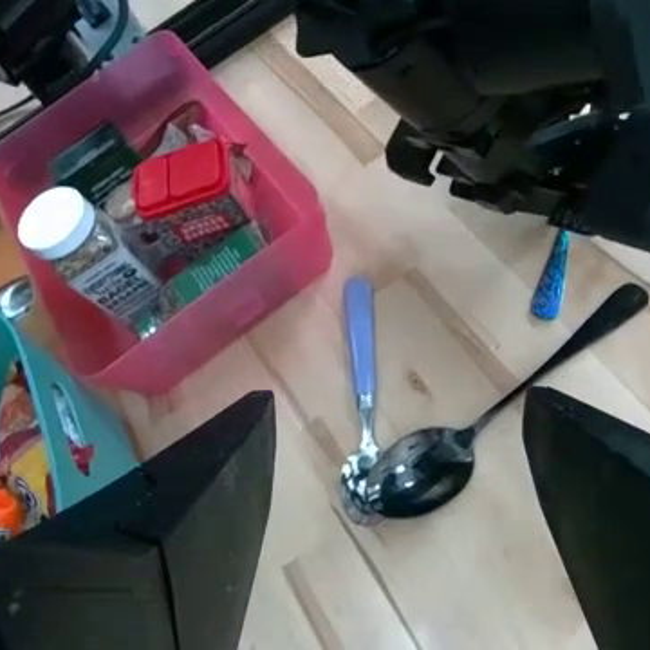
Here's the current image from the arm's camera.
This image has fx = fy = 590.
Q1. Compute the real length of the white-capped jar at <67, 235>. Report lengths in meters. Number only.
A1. 0.099

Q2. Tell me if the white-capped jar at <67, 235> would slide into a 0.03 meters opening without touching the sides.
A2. no

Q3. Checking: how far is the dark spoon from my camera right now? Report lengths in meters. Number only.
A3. 0.324

